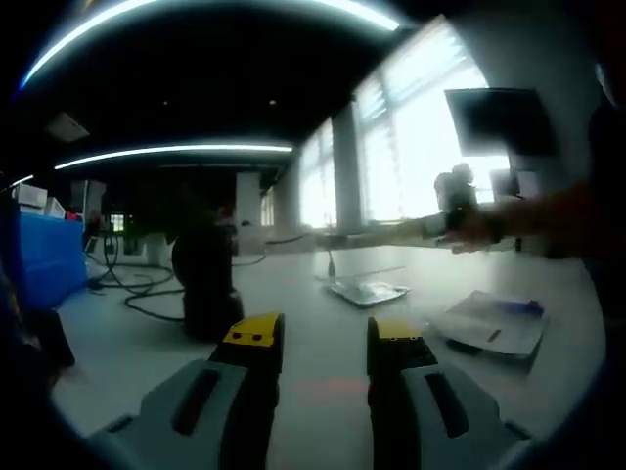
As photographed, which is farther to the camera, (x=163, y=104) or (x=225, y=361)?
(x=163, y=104)

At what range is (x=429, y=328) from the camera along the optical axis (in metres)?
0.249

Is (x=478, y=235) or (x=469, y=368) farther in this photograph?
(x=478, y=235)

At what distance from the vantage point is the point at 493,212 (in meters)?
0.269

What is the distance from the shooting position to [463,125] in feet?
2.645

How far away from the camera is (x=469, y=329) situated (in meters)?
0.197

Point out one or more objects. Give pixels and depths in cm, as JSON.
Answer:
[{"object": "scanner", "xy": [205, 284], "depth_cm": 23.1}]

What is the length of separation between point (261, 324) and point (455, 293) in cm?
43.2

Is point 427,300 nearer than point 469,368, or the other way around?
point 469,368

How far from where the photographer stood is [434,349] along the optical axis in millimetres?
192

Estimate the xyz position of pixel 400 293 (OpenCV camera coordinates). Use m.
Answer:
(0.183, 0.130, 0.431)

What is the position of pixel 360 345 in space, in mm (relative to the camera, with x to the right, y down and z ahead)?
(55, 145, 245)

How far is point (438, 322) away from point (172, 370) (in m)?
0.373

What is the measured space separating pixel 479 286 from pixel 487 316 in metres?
0.204

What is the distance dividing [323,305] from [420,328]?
231mm

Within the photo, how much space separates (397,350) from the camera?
0.081 metres

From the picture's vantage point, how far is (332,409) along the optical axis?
4.99 inches

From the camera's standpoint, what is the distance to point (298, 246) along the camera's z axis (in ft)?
4.218
